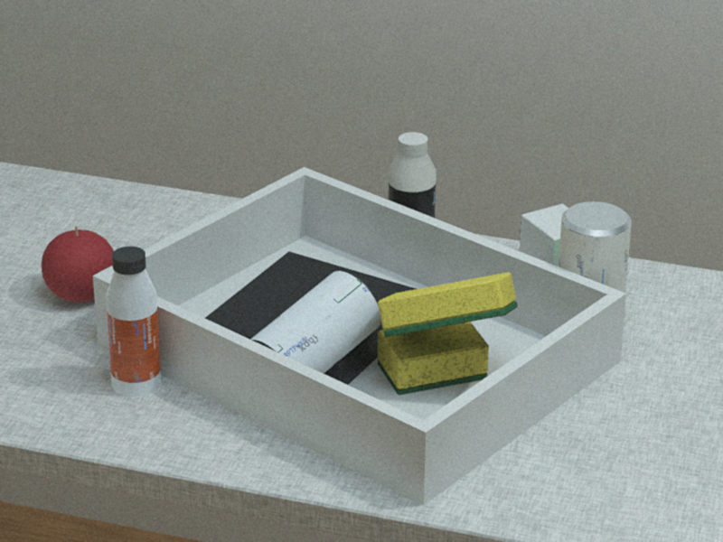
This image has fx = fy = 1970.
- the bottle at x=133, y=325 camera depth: 1.78 m
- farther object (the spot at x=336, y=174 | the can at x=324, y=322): the spot at x=336, y=174
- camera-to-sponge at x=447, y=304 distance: 1.76 m
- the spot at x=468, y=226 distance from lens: 2.47 m
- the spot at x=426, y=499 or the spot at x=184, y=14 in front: the spot at x=426, y=499
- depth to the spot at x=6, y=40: 2.55 m
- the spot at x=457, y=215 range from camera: 2.47 m
